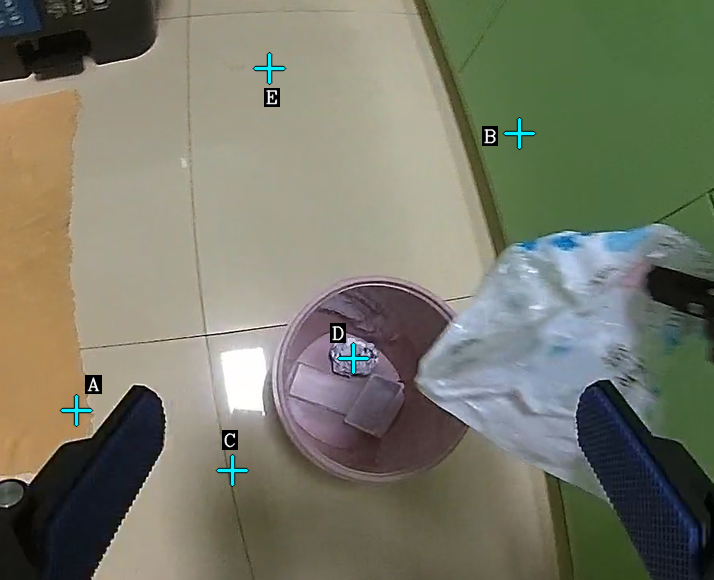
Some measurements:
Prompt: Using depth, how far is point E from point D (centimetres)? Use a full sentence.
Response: Measured in 3D, the distance from point E to point D is 51.1 centimeters.

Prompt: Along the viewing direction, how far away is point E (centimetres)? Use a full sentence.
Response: Point E appears at a camera distance of 78.4 centimeters.

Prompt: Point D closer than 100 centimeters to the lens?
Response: yes

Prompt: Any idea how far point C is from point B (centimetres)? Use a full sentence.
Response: Point B lies at a distance from point C of about 60.9 centimeters.

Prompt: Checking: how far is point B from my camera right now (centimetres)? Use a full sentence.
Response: The camera is separated from point B by 65.3 centimeters.

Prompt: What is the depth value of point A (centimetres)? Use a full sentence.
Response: Point A sits 58.6 centimeters from the camera.

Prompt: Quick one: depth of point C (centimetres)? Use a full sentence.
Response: Point C lies at roughly 61.5 centimeters from the camera.

